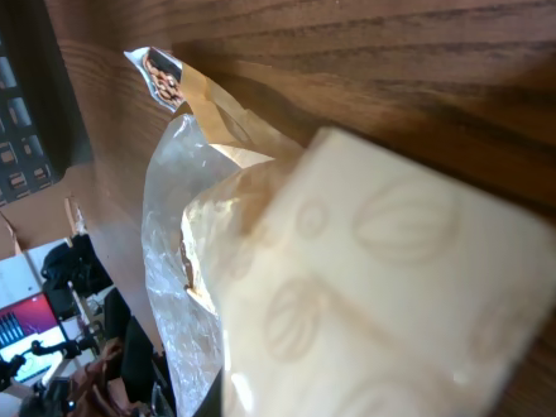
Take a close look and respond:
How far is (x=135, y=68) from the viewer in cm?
23.2

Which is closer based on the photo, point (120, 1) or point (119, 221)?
point (120, 1)

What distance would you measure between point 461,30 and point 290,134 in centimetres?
6.5

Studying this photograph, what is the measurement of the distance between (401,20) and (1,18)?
1.315 feet

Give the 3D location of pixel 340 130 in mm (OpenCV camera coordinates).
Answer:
(17, -22, 113)

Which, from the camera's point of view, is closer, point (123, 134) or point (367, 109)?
point (367, 109)

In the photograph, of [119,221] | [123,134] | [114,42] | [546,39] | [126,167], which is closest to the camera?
[546,39]

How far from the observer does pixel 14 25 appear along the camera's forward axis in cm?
36.6

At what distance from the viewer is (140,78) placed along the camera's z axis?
0.754 feet

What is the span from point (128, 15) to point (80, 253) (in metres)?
3.535

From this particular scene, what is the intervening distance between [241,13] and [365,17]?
0.054 m

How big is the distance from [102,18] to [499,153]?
0.825 feet

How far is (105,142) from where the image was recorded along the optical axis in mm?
359

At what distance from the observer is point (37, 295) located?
2.675 metres

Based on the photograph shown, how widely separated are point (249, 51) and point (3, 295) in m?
5.329

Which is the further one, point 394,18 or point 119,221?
point 119,221

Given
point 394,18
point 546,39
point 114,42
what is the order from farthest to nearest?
point 114,42 → point 394,18 → point 546,39

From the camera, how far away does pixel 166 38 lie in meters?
0.185

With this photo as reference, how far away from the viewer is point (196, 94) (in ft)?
0.434

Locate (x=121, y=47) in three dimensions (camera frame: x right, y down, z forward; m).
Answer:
(-0.091, -0.095, 0.240)

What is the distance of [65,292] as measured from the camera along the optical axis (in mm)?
2934

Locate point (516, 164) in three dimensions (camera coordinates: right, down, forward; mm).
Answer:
(45, -8, 76)

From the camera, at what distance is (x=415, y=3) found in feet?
0.269
